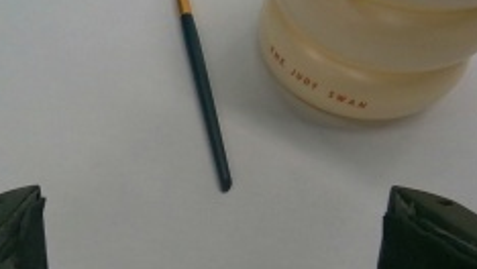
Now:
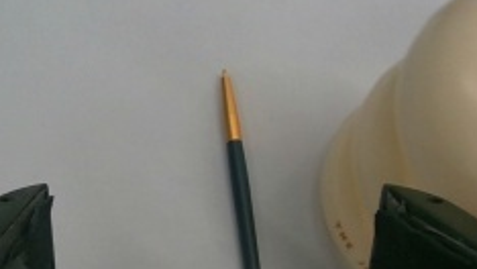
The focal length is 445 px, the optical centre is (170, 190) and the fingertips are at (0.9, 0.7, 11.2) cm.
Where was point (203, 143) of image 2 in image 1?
[161, 25]
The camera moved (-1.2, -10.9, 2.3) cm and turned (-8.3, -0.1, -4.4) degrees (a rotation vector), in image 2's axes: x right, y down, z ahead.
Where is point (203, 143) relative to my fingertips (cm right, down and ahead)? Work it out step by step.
In image 1: (161, 25)
Lens distortion: small
Without the rotation = (161, 25) rotated by (8.3, 0.1, 4.4) degrees = (177, -53)
Parallax in y = -53 - 143 = -196 px
Pixels from centre = -53 - 190 = -243 px
Depth = (focal length * move down - pixels from centre * move ahead) / parallax = (445 * (-10.9) - (-243) * 2.3) / (-196) = (-4850.5 - (-558.9)) / (-196) = -4291.6 / (-196) = 21.9 cm
Right of the camera = (x - centre x) * depth / focal length = (203 - 170) * 21.9 / 445 = 1.6 cm
Down from the camera = (y - centre y) * depth / focal length = (143 - 190) * 21.9 / 445 = -2.3 cm
From the fingertips = (right, down, depth) - fingertips = (1.6, -2.3, 21.9) - (0.9, 0.7, 11.2) = (0.7, -3.0, 10.7) cm
Between the fingers? no
